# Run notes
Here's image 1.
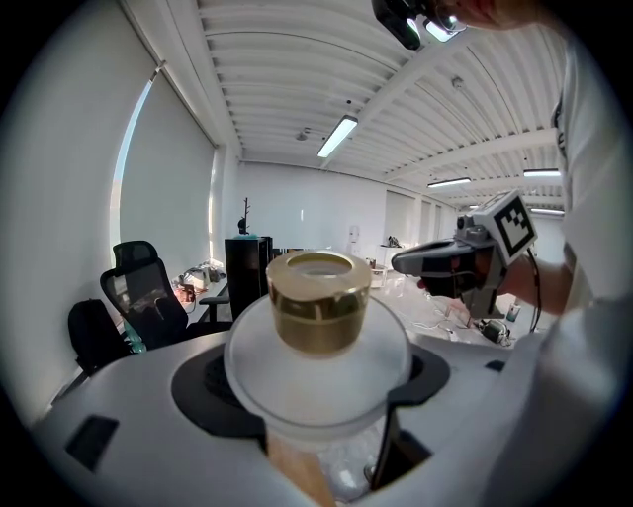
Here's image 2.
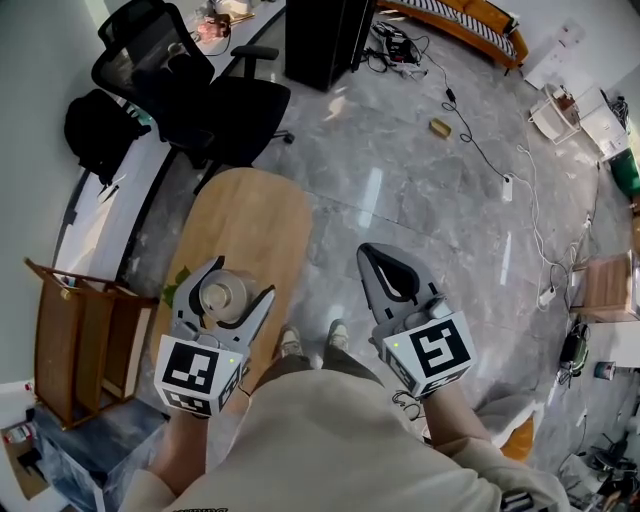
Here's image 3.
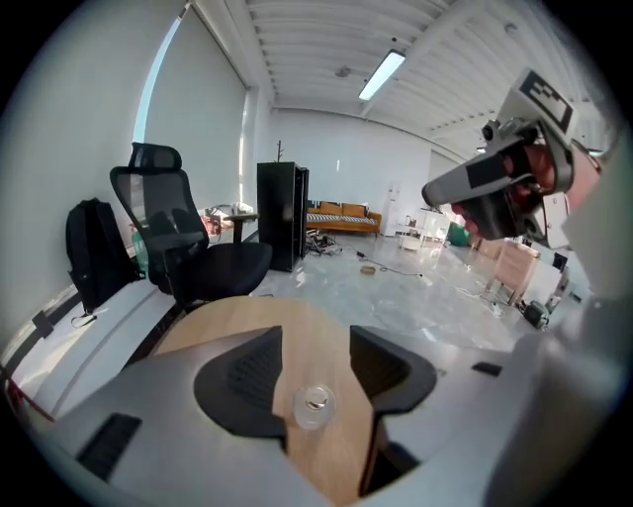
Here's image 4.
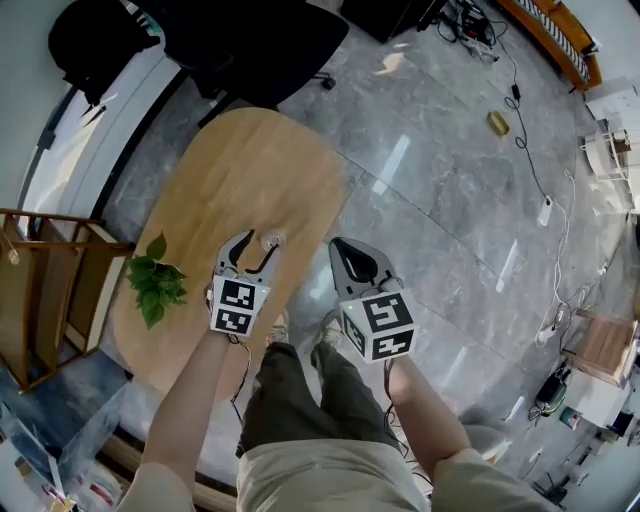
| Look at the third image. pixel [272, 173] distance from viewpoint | 124 centimeters |
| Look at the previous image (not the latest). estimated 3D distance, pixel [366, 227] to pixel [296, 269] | 221 centimeters |
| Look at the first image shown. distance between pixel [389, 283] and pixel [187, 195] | 438 centimeters |
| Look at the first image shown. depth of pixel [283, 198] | 362 centimeters |
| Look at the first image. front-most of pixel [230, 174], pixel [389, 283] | pixel [230, 174] |
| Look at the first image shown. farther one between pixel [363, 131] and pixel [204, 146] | pixel [363, 131] |
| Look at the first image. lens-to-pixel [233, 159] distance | 269 centimeters |
